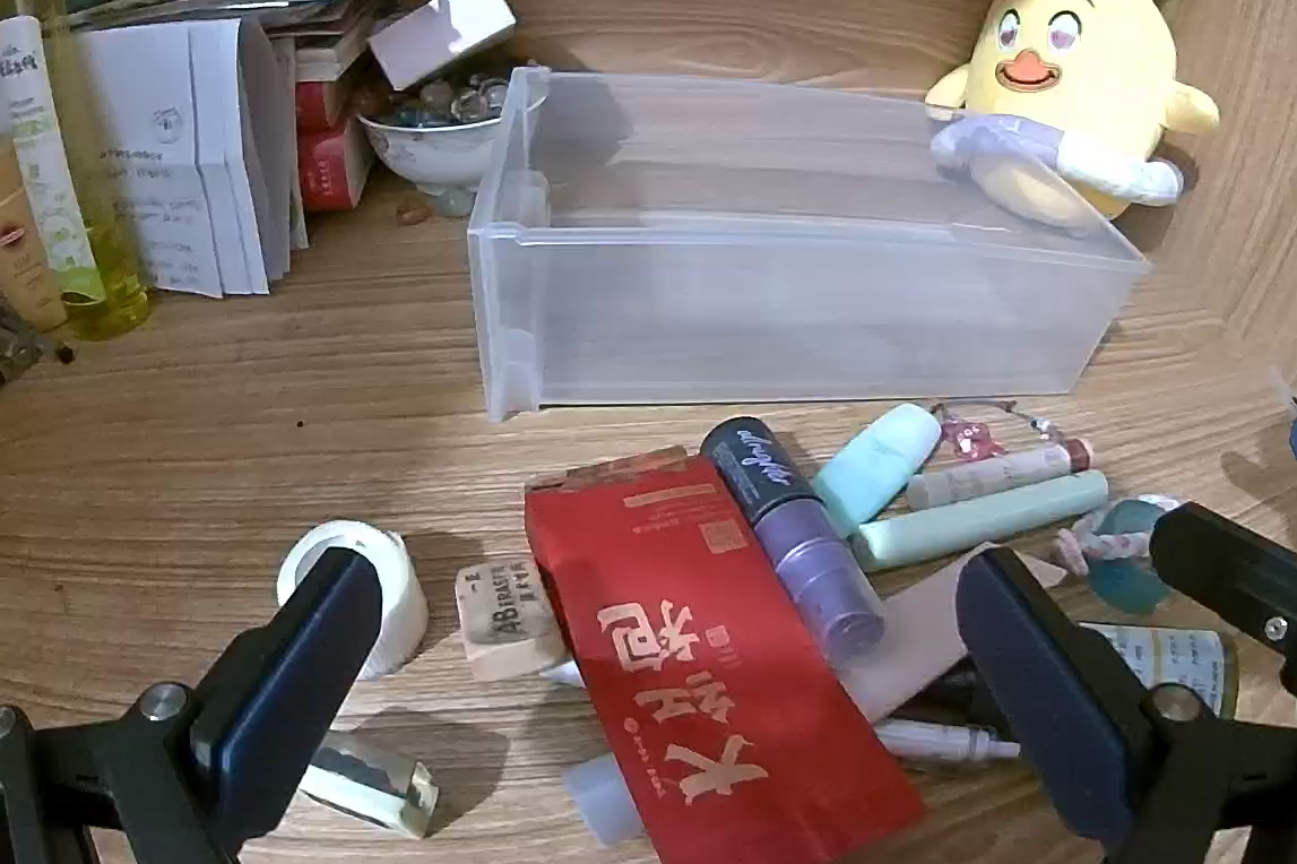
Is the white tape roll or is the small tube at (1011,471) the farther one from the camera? the small tube
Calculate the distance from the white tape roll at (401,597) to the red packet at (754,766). around 9.5 centimeters
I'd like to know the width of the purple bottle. around 1.9 centimeters
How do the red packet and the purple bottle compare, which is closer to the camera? the red packet
